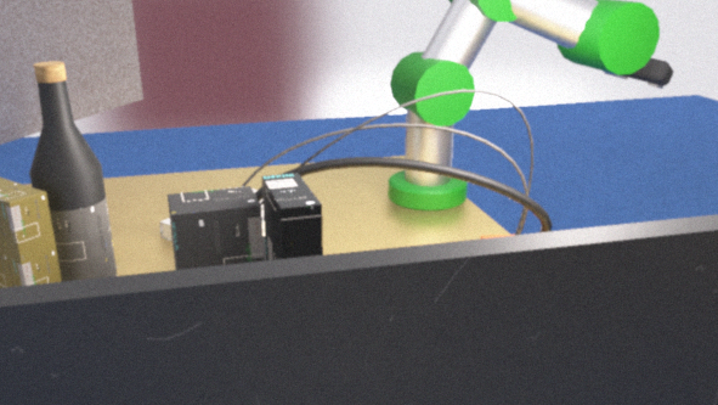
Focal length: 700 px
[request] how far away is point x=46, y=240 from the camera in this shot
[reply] 27.7 inches
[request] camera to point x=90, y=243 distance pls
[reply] 30.5 inches
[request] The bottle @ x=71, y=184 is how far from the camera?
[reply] 29.3 inches
